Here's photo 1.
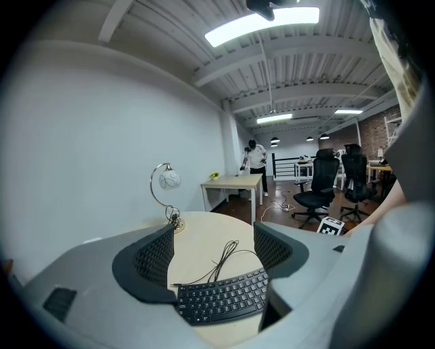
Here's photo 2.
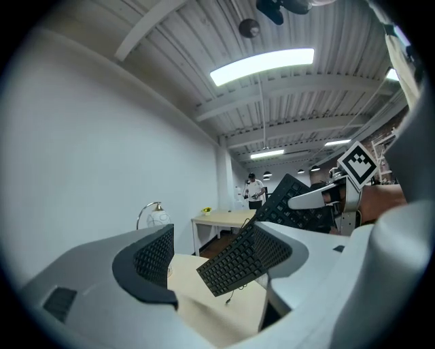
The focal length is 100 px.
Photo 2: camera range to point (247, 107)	2.03 m
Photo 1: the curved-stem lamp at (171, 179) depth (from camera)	0.55 m
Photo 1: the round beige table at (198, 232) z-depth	0.54 m
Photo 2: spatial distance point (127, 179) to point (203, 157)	1.67 m
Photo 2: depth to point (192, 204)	1.83 m
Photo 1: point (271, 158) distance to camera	5.17 m
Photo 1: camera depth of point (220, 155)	2.73 m
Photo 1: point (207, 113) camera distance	2.14 m
